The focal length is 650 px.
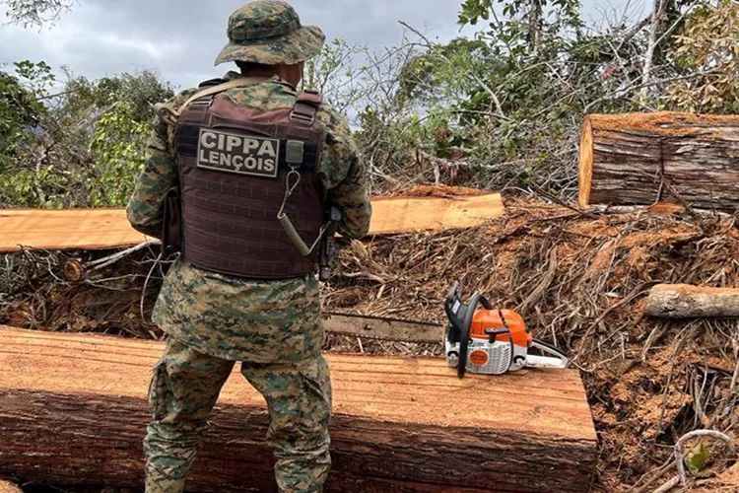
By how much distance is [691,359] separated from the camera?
3.34 m

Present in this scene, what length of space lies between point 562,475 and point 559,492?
0.30ft

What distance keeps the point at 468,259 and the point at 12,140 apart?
20.5ft

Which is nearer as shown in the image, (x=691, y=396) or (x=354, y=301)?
(x=691, y=396)

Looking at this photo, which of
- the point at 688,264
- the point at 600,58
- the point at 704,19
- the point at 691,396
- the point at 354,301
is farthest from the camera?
the point at 600,58

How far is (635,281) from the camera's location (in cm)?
372

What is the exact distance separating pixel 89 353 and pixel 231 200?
5.22 ft

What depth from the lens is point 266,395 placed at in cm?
239

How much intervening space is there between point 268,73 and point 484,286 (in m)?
2.36

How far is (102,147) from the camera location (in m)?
5.93

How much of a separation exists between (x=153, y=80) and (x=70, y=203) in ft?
18.3

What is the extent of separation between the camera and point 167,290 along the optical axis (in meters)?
2.44

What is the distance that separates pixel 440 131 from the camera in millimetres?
6824

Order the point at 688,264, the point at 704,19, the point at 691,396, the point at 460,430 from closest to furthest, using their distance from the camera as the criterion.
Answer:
the point at 460,430 < the point at 691,396 < the point at 688,264 < the point at 704,19

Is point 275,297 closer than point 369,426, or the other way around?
point 275,297

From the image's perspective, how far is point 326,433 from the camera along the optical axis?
8.13ft

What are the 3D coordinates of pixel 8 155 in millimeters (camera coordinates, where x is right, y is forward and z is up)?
(-4383, 7859, 1106)

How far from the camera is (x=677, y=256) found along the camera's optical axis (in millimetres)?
3902

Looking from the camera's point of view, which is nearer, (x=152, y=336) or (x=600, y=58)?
(x=152, y=336)

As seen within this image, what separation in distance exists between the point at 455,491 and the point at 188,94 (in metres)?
1.93

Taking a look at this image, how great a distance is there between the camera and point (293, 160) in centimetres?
212

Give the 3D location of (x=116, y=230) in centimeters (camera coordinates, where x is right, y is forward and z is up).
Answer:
(-193, 495, 12)

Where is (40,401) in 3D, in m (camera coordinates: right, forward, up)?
(-1.48, 2.92, -0.70)
